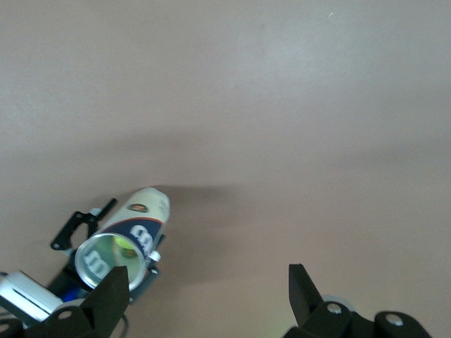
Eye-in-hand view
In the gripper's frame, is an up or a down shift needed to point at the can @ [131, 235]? down
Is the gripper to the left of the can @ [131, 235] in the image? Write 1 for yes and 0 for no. 0
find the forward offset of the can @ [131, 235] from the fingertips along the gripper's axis 158 millimetres
